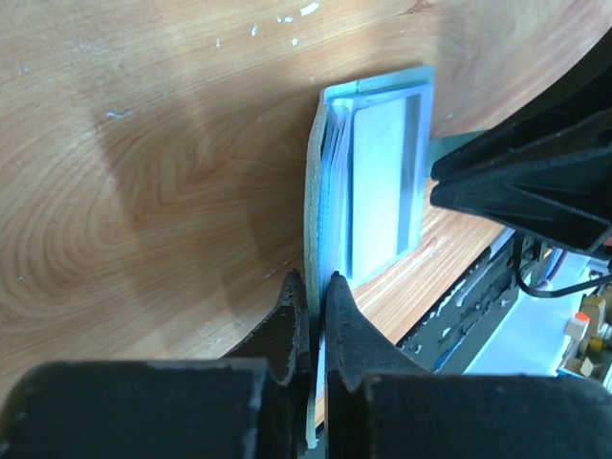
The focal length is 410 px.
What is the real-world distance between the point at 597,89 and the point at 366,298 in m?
0.15

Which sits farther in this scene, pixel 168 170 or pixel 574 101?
pixel 574 101

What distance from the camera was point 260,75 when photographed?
0.14 metres

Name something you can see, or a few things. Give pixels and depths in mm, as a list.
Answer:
- whitish credit card [379, 177]: 197 mm

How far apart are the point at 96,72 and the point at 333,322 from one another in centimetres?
8.9

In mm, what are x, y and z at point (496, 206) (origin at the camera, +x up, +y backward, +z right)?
(11, -198, 93)

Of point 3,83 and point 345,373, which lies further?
point 3,83

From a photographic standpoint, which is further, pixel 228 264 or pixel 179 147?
pixel 228 264

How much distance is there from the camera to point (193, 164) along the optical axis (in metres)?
0.14

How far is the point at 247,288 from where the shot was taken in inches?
6.68

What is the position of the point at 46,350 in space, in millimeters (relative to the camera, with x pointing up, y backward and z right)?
(-35, -122, -75)

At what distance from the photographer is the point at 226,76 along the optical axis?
0.14m

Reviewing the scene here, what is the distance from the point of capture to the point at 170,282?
144 mm

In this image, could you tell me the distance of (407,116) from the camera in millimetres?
198

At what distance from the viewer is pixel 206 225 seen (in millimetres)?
147

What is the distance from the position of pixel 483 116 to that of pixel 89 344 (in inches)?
10.18

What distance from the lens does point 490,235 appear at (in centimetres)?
34.7

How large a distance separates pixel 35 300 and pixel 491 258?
34.8 cm
